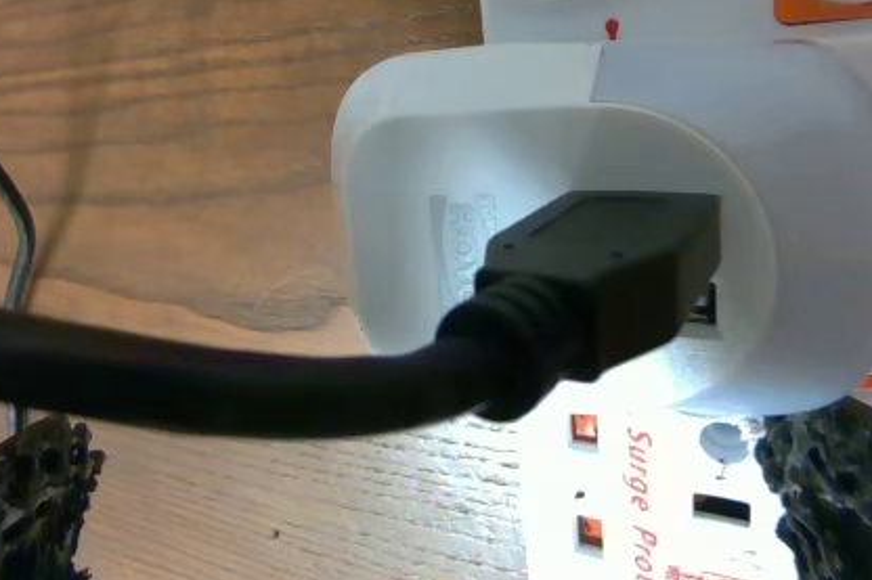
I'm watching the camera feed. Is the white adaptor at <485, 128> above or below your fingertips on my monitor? Above
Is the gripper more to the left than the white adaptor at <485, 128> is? Yep
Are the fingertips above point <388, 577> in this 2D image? Yep
